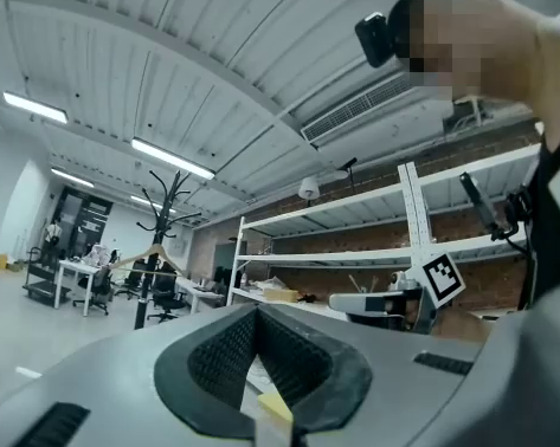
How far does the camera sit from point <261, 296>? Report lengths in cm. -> roughly 171.8 centimetres
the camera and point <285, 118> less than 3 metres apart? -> yes
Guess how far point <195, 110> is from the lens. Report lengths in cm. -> roughly 174.1 centimetres
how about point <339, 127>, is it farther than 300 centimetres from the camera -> no
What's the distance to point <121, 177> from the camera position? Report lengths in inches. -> roughly 132.1 inches
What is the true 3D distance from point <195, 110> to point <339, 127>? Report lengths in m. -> roughly 1.605 metres
